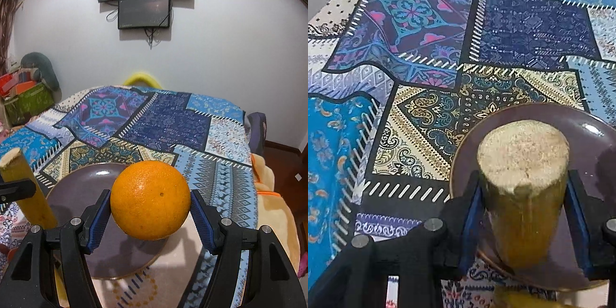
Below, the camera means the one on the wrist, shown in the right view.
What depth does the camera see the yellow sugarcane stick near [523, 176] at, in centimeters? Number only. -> 9.4
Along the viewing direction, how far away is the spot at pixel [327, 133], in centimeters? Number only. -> 24.3
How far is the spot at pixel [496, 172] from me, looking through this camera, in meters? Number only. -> 0.098
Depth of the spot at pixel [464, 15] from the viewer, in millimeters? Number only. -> 363
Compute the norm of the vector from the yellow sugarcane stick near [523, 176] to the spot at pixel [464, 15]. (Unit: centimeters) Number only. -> 35.3
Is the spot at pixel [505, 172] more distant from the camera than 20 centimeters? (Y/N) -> N.
